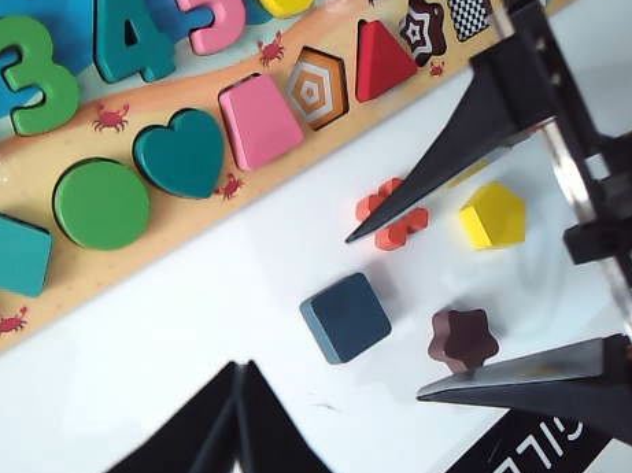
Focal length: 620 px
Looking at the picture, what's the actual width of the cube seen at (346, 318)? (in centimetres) Around 3.5 cm.
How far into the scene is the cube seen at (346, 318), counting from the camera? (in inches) Around 10.9 in.
